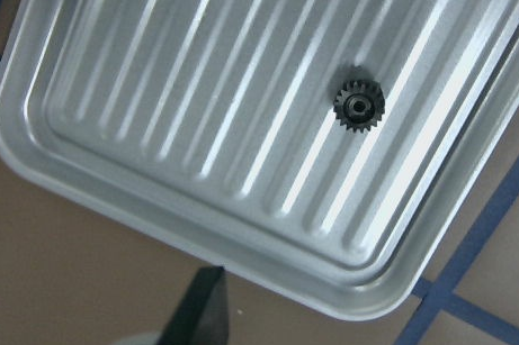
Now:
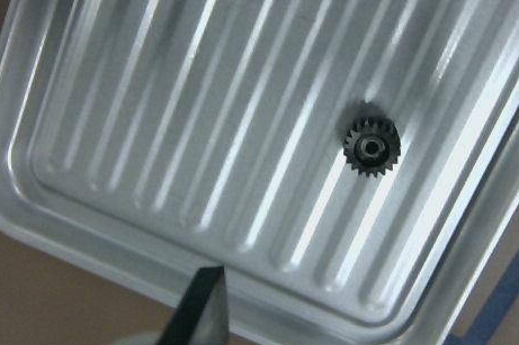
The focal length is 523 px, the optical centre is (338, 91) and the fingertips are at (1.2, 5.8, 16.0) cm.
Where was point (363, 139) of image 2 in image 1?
[351, 98]
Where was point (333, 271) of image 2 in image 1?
[320, 218]
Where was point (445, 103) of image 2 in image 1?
[426, 70]
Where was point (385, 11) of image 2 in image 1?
out of view
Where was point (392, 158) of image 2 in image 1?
[377, 116]
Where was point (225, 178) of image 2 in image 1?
[225, 131]
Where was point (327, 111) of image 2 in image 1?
[320, 73]
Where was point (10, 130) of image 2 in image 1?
[28, 83]
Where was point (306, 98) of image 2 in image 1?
[302, 60]
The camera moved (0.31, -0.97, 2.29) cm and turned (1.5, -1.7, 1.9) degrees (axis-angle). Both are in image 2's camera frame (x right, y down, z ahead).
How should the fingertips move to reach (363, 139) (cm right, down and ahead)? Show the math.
Same point in image 1: (351, 98)
Lens distortion: small
Corrected for the turn = (351, 98) rotated by (-1.5, 1.7, -1.9) degrees = (367, 111)
Disparity in y = 111 - 139 = -28 px
Pixels from centre = 111 - 91 = 20 px
Depth = (focal length * move down - pixels from centre * move ahead) / disparity = (523 * (-0.97) - 20 * 2.29) / (-28) = (-507.31 - 45.8) / (-28) = -553.11 / (-28) = 19.8 cm
Right of the camera = (x - centre x) * depth / focal length = (363 - 338) * 19.8 / 523 = 0.9 cm
Down from the camera = (y - centre y) * depth / focal length = (139 - 91) * 19.8 / 523 = 1.8 cm
From the fingertips = (right, down, depth) - fingertips = (0.9, 1.8, 19.8) - (1.2, 5.8, 16.0) = (-0.3, -4.0, 3.8) cm
Between the fingers? no
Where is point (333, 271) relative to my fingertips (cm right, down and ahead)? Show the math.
Same point in image 1: (320, 218)
Lens distortion: small
Corrected for the turn = (320, 218) rotated by (-1.5, 1.7, -1.9) degrees = (340, 233)
Disparity in y = 233 - 271 = -38 px
Pixels from centre = 233 - 91 = 142 px
Depth = (focal length * move down - pixels from centre * move ahead) / disparity = (523 * (-0.97) - 142 * 2.29) / (-38) = (-507.31 - 325.18) / (-38) = -832.49 / (-38) = 21.9 cm
Right of the camera = (x - centre x) * depth / focal length = (333 - 338) * 21.9 / 523 = -0.2 cm
Down from the camera = (y - centre y) * depth / focal length = (271 - 91) * 21.9 / 523 = 7.5 cm
From the fingertips = (right, down, depth) - fingertips = (-0.2, 7.5, 21.9) - (1.2, 5.8, 16.0) = (-1.4, 1.7, 5.9) cm
Between the fingers? no
